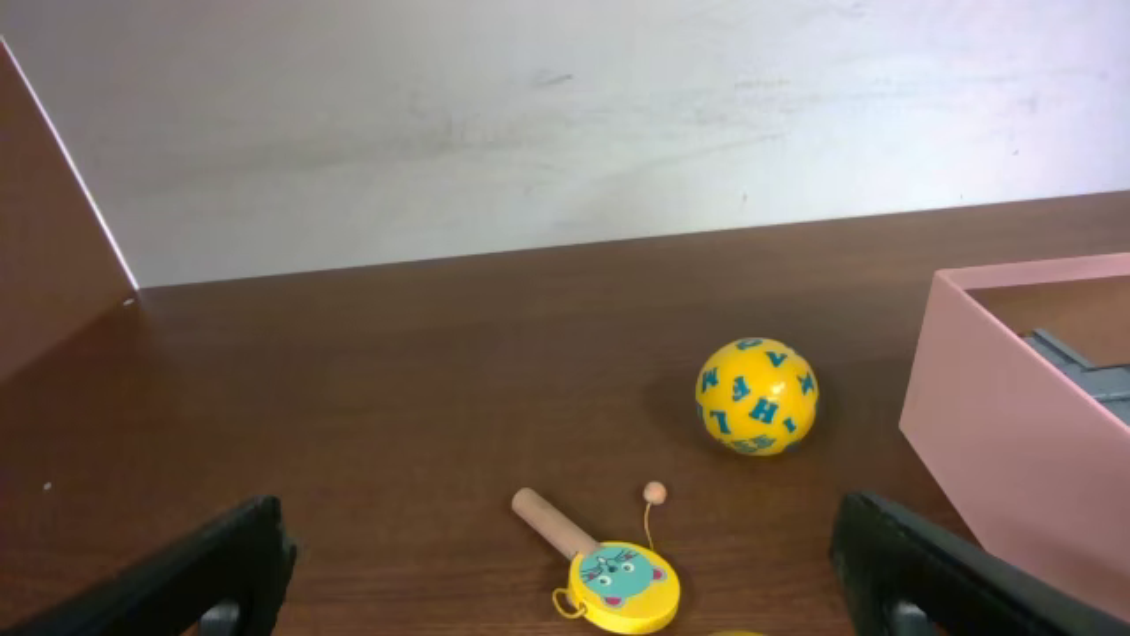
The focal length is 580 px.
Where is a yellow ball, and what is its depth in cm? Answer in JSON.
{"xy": [754, 391], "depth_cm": 31.4}
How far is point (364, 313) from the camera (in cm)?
55.9
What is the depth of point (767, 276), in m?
0.526
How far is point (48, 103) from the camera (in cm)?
59.5
